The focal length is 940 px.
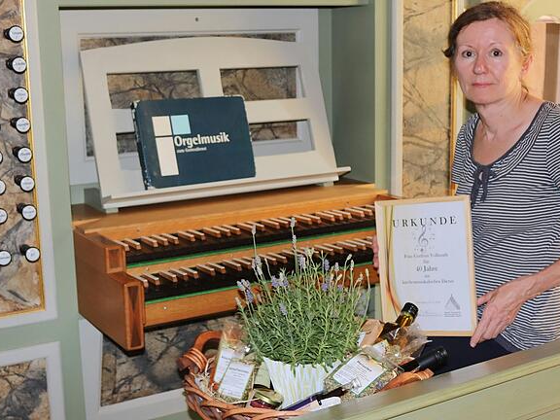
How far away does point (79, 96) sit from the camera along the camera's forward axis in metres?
3.12

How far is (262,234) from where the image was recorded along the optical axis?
2963 millimetres

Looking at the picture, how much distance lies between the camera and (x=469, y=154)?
2.33 metres

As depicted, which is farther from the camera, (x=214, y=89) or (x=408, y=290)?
(x=214, y=89)

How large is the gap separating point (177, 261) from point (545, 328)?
112 centimetres

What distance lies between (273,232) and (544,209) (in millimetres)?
1059

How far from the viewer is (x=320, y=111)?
3.47 meters

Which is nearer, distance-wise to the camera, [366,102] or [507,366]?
[507,366]

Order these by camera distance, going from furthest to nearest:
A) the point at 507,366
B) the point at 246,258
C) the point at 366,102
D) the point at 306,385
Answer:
the point at 366,102, the point at 246,258, the point at 306,385, the point at 507,366

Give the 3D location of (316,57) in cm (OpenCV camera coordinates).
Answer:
(14, -58, 358)

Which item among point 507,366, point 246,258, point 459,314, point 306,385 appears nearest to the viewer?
point 507,366

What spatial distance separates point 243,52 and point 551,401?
2.36m

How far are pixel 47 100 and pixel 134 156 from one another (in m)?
0.50

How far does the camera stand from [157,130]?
10.1 ft

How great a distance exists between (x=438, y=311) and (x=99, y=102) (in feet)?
4.61

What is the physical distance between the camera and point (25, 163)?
9.13 ft

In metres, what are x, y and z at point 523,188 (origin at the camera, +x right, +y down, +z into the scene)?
(0.56, -0.05, 2.14)

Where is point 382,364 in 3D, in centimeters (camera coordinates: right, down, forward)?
(18, 27, 162)

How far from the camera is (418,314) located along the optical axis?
2198mm

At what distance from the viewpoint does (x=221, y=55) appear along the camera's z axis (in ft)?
10.7

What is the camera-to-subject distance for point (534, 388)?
1.11 metres

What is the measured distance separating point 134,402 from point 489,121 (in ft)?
5.48
